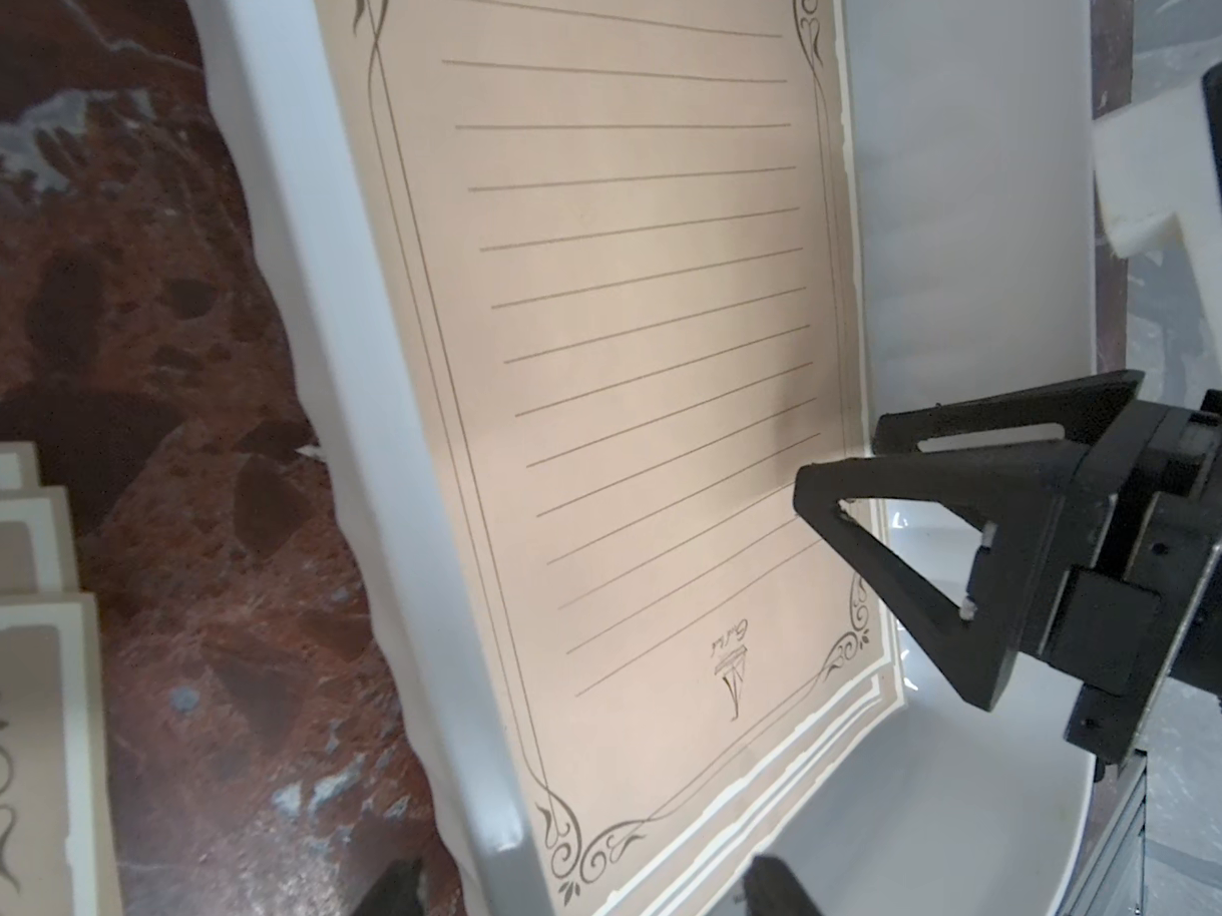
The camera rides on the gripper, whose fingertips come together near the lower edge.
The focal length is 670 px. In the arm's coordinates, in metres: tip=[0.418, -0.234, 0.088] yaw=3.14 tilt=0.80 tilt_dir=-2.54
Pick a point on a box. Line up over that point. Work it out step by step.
Box: at (972, 175)
Spot straight below the gripper: (377, 740)
Gap right in the picture ≈ 0.191 m
Gap up in the picture ≈ 0.148 m
Picture right, in the arm's axes = (cos(yaw), sin(yaw)) = (cos(3.14), sin(3.14)) = (-1.000, 0.002)
Picture up, in the arm's axes = (-sin(yaw), cos(yaw)) = (-0.002, -1.000)
Move = gap right * picture right + gap up * picture up = 0.191 * (-1.000, 0.002) + 0.148 * (-0.002, -1.000) = (-0.191, -0.148) m
Target = tip + move = (0.418, -0.234) + (-0.191, -0.148) = (0.227, -0.382) m
Length of the move = sqrt((-0.191)^2 + (-0.148)^2) = 0.242 m
Already lined up (within 0.02 m)? 0.242 >= 0.02, so no
